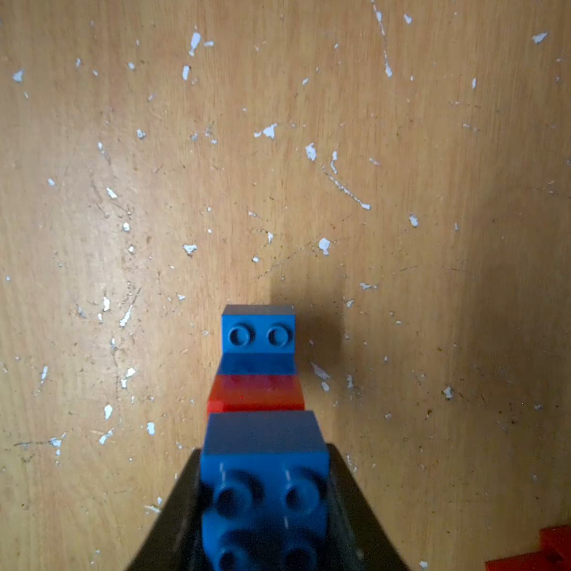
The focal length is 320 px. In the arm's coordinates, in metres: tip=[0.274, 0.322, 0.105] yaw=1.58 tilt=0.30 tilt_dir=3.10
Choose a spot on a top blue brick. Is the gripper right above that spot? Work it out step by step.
Top blue brick: at (259, 328)
Where the gripper would land: (255, 465)
Offset right in the image ≈ 0.001 m
Offset up in the image ≈ 0.027 m
Image right, in the arm's axes = (cos(yaw), sin(yaw)) = (cos(1.58), sin(1.58)) = (-0.009, 1.000)
Image up, in the arm's axes = (-sin(yaw), cos(yaw)) = (-1.000, -0.009)
Move = offset right * image right + offset up * image up = 0.001 * (-0.009, 1.000) + 0.027 * (-1.000, -0.009) = (-0.027, 0.001) m
Goal = tip + move = (0.274, 0.322) + (-0.027, 0.001) = (0.247, 0.323) m
Length of the move = sqrt((-0.027)^2 + 0.001^2) = 0.027 m
Lined up (within 0.02 m)? 0.027 >= 0.02, so no
